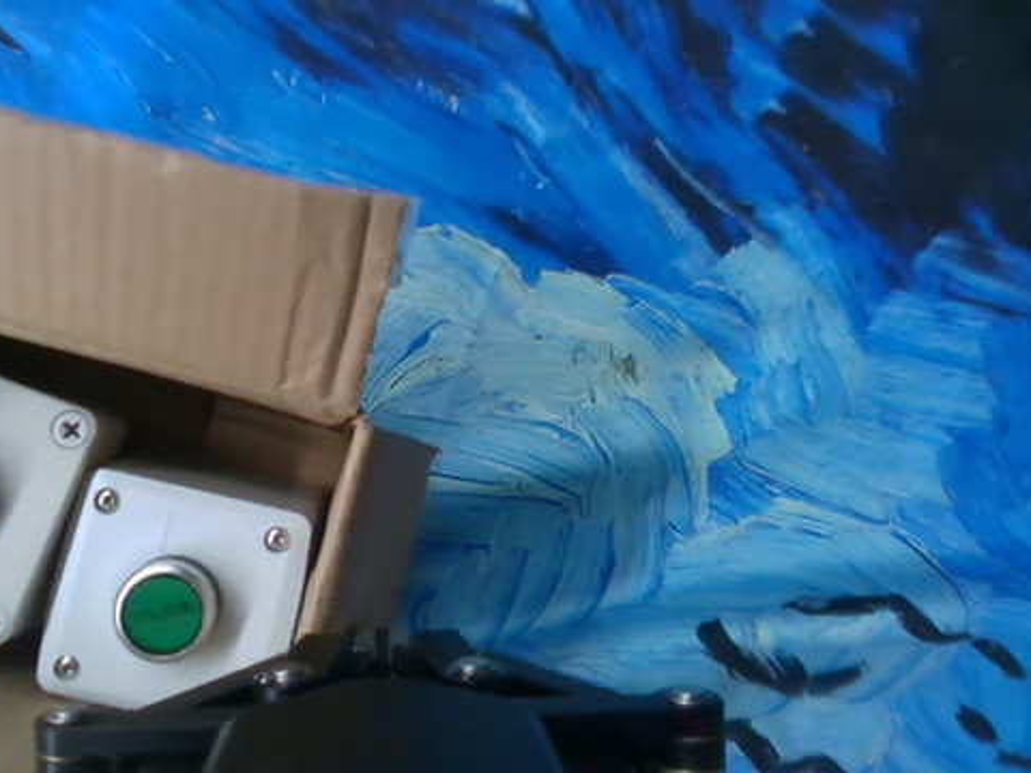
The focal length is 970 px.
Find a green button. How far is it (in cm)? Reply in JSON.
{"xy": [164, 608], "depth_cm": 28.5}
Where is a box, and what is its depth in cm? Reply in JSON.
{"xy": [155, 280], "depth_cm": 22.3}
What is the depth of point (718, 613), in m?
0.37
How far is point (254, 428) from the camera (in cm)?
37.1
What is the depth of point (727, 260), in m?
0.38
